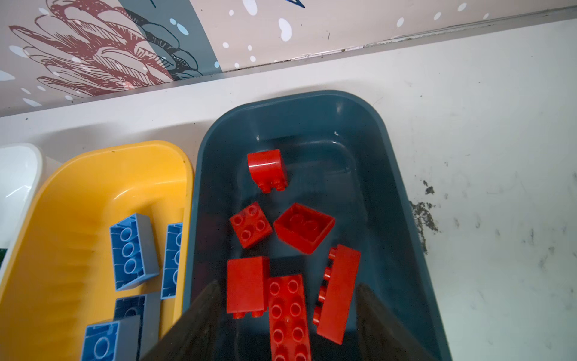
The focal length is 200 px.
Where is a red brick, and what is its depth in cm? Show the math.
Location: (287, 312)
Edge pixels: (269, 320), (306, 317)
Size in pixels = sqrt((306 - 269)^2 + (320 - 317)^2) = 37 px
Physical size: about 3.1 cm
Distance = focal length * physical size / size in pixels = 200 * 3.1 / 37 = 16.8 cm
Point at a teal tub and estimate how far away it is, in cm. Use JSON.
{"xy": [379, 174], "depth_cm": 17.4}
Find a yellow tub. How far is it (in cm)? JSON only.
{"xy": [78, 187], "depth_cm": 21.7}
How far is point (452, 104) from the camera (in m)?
0.235
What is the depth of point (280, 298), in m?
0.173
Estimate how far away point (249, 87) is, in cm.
29.0
